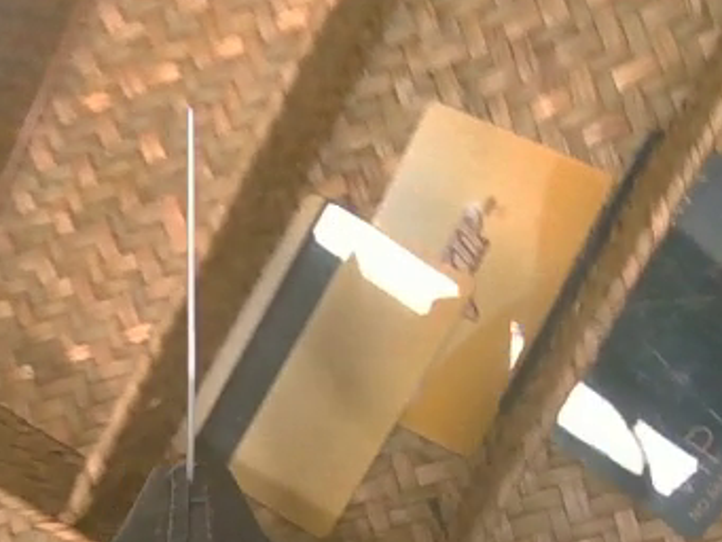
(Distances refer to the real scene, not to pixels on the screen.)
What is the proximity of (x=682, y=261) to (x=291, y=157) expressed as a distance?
0.11 metres

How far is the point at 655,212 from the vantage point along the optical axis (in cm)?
21.1

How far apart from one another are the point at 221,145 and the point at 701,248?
0.440ft

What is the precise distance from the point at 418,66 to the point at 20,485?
0.16 m

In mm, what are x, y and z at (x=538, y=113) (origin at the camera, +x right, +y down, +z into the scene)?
(47, -42, 266)

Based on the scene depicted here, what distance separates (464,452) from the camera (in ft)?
0.85

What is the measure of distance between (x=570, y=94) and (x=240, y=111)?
0.09 metres

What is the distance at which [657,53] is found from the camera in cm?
26.5

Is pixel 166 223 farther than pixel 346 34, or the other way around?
pixel 166 223

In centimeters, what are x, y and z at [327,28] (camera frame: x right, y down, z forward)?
(-0.9, -5.5, 21.9)

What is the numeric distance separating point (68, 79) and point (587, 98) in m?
0.15

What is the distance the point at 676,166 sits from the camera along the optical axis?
0.22 meters

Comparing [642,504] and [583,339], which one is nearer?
[583,339]

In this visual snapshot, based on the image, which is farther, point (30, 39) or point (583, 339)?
point (30, 39)

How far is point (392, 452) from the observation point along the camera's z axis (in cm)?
26.2

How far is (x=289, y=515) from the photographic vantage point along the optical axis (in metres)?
0.26

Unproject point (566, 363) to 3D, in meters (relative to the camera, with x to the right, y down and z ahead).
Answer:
(0.046, 0.022, 0.222)

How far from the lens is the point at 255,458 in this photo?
0.867 ft

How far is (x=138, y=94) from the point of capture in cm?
27.7

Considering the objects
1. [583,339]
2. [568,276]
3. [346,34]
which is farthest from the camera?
[568,276]

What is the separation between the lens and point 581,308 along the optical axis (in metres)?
0.23

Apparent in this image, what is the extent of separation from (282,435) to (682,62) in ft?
0.48

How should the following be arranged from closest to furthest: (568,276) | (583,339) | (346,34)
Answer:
(583,339), (346,34), (568,276)
